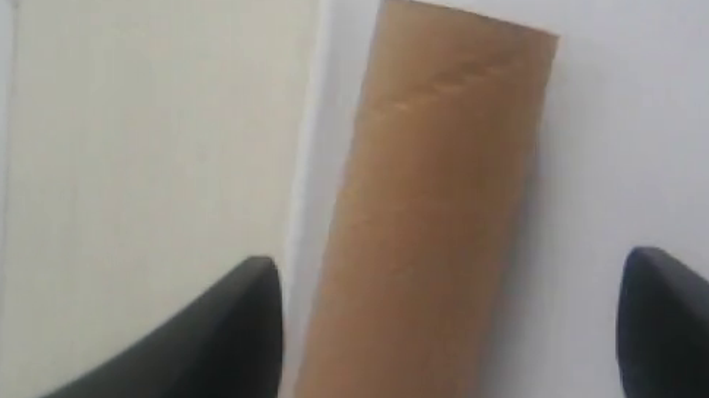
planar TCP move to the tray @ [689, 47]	64 millimeters to the right and 27 millimeters up.
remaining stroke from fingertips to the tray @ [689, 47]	94 millimeters.
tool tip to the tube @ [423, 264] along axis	42 millimeters.
